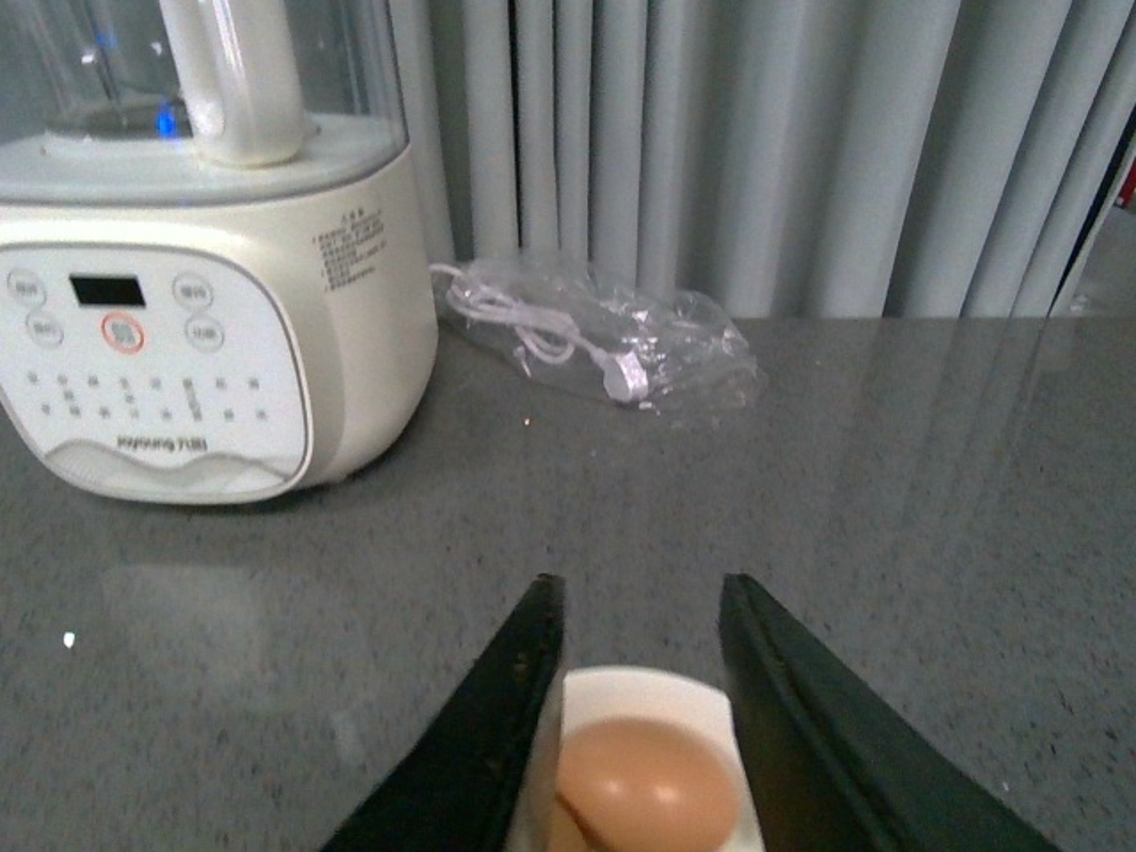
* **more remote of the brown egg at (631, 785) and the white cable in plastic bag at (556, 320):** the white cable in plastic bag
